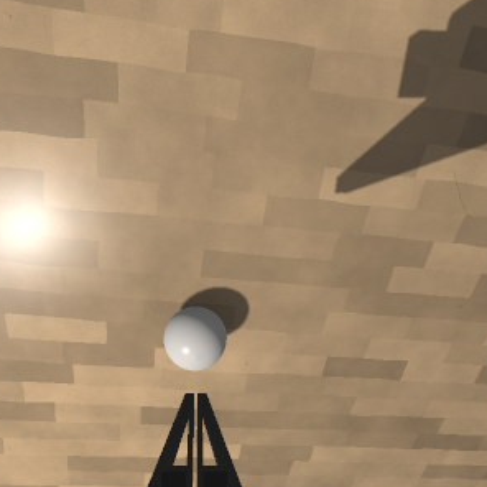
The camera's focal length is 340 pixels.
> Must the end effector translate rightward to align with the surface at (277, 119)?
Yes.
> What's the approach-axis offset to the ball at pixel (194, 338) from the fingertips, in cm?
To be level with the ball at pixel (194, 338), the gripper must still advance 9.4 centimetres.
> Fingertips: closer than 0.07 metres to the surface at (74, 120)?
No.
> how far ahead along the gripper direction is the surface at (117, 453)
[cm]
Measured along the approach axis, the fingertips are short of the surface at (117, 453) by 13.9 centimetres.
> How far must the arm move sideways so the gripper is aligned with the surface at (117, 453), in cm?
To be in line with the surface at (117, 453), the fingertips should slide 7.4 centimetres left.
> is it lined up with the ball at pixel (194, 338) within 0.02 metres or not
No.
